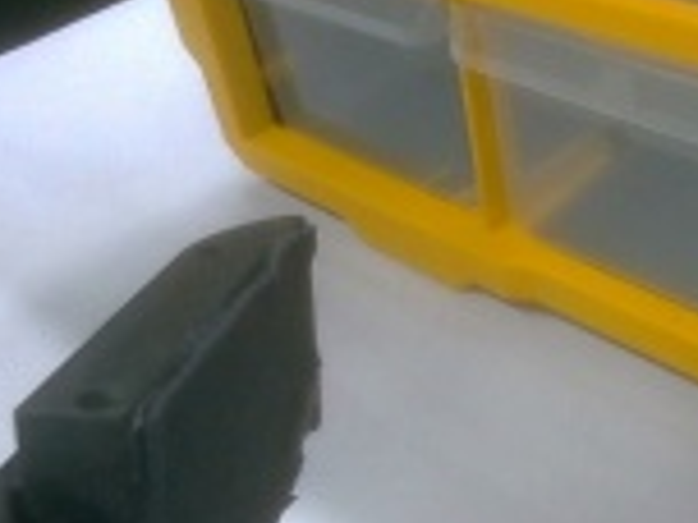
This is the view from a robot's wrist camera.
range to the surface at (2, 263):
40.3 cm.
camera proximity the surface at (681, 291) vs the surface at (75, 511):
The surface at (75, 511).
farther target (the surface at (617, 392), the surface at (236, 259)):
The surface at (617, 392).
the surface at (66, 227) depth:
41.5 cm.
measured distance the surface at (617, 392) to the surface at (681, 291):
3.7 cm.
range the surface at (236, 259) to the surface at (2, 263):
33.1 cm.
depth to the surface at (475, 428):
28.9 cm.
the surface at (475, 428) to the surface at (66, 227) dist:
19.9 cm.
